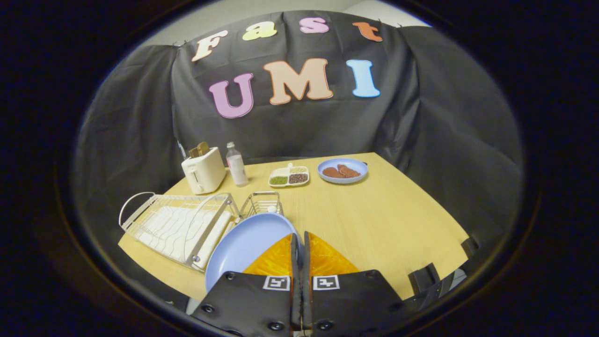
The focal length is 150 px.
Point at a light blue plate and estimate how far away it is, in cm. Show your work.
Position in the image: (354, 164)
Endpoints: (318, 171), (367, 171)
Size in the image = 367 − 318 = 49 px
True size ≈ 18.8 cm
Depth = focal length × true size ÷ size in the image = 150 × 18.8 ÷ 49 = 57.6 cm
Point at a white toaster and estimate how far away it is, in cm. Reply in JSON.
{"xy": [204, 171], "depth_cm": 49.7}
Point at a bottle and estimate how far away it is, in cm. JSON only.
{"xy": [234, 156], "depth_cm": 51.8}
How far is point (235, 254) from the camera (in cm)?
18.2
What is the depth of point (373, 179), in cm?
50.0
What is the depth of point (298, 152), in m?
0.847
